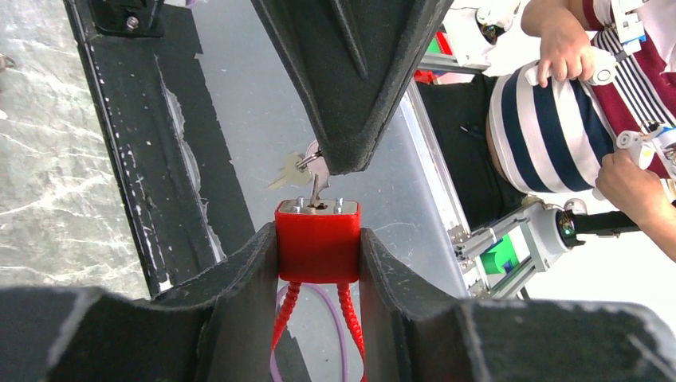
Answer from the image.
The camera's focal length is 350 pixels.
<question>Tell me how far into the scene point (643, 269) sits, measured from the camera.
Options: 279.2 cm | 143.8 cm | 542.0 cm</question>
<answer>143.8 cm</answer>
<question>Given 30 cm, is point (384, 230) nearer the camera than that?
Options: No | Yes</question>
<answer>No</answer>
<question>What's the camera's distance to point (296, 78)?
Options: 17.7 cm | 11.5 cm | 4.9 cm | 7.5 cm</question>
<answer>11.5 cm</answer>
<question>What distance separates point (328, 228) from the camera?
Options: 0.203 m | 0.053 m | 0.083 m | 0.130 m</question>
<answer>0.130 m</answer>
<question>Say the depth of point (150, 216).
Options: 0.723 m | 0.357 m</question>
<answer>0.357 m</answer>
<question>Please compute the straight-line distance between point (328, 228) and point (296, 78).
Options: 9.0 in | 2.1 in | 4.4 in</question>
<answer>2.1 in</answer>
